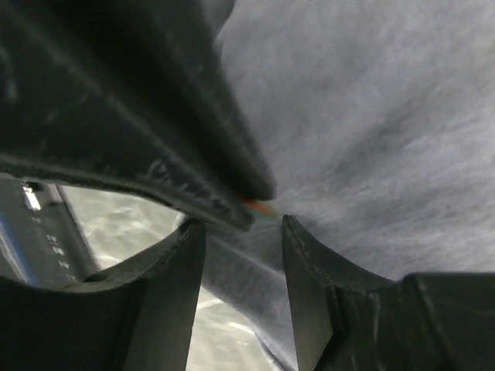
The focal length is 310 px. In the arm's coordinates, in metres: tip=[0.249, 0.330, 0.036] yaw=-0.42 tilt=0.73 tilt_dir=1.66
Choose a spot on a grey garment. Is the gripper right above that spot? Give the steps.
Grey garment: at (366, 97)
Where the gripper would land: (257, 210)
Offset right in the picture ≈ 0.051 m
Offset up in the picture ≈ 0.059 m
Picture right, in the arm's axes = (cos(yaw), sin(yaw)) = (cos(-0.42), sin(-0.42)) = (0.913, -0.408)
Picture up, in the arm's axes = (-sin(yaw), cos(yaw)) = (0.408, 0.913)
Move = offset right × picture right + offset up × picture up = 0.051 × (0.913, -0.408) + 0.059 × (0.408, 0.913) = (0.071, 0.033) m
Goal = tip + move = (0.249, 0.330) + (0.071, 0.033) = (0.320, 0.363) m
Distance to move = √(0.071² + 0.033²) = 0.078 m
Lined up (within 0.02 m)? 0.078 ≥ 0.02, so no
